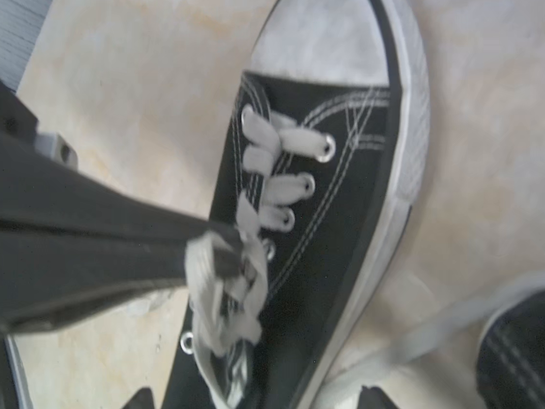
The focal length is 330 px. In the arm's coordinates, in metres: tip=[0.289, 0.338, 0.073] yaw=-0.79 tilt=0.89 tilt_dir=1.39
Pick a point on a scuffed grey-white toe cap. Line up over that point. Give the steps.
Scuffed grey-white toe cap: pixel (319, 44)
Where the gripper would land: (314, 369)
Error right in the picture ~ 0.012 m
Error up in the picture ~ 0.116 m
Picture right, in the arm's axes = (cos(yaw), sin(yaw)) = (cos(-0.79), sin(-0.79)) = (0.704, -0.710)
Picture up, in the arm's axes = (-sin(yaw), cos(yaw)) = (0.710, 0.704)
Move = error right * picture right + error up * picture up = 0.012 * (0.704, -0.710) + 0.116 * (0.710, 0.704) = (0.091, 0.073) m
New position = tip + move = (0.289, 0.338) + (0.091, 0.073) = (0.380, 0.411) m
Length of the move = sqrt(0.091**2 + 0.073**2) = 0.117 m
Lined up before moving (within 0.02 m)? 0.117 >= 0.02, so no
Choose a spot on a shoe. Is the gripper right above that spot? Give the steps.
Shoe: pixel (326, 147)
Where the gripper would land: (314, 369)
Error right in the picture ~ 0.011 m
Error up in the picture ~ 0.076 m
Picture right, in the arm's axes = (cos(yaw), sin(yaw)) = (cos(-0.79), sin(-0.79)) = (0.704, -0.710)
Picture up, in the arm's axes = (-sin(yaw), cos(yaw)) = (0.710, 0.704)
Move = error right * picture right + error up * picture up = 0.011 * (0.704, -0.710) + 0.076 * (0.710, 0.704) = (0.062, 0.046) m
New position = tip + move = (0.289, 0.338) + (0.062, 0.046) = (0.351, 0.384) m
Length of the move = sqrt(0.062**2 + 0.046**2) = 0.077 m
Lined up (within 0.02 m)? 0.077 >= 0.02, so no
